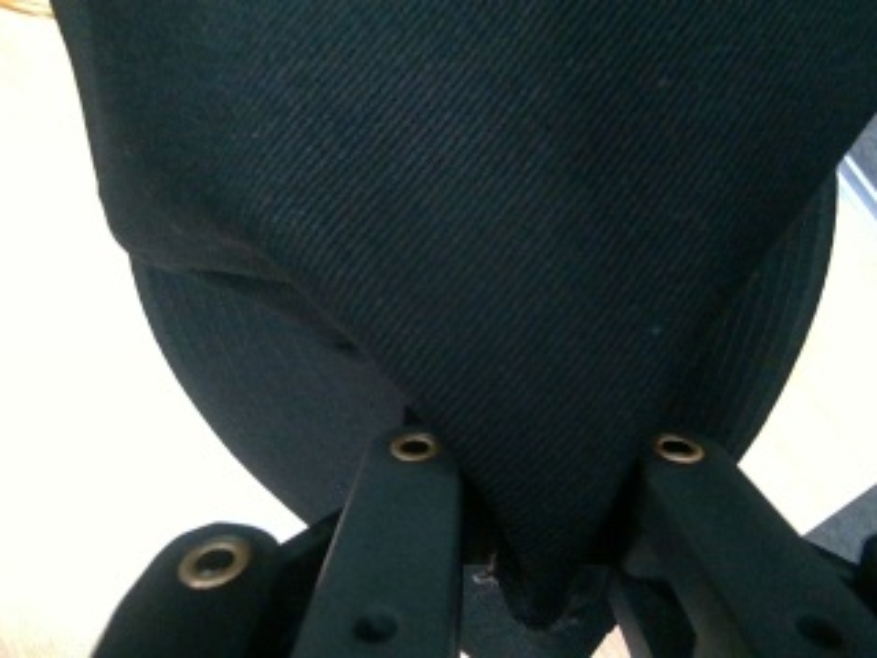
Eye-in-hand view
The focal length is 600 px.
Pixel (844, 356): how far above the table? 0.0 inches.
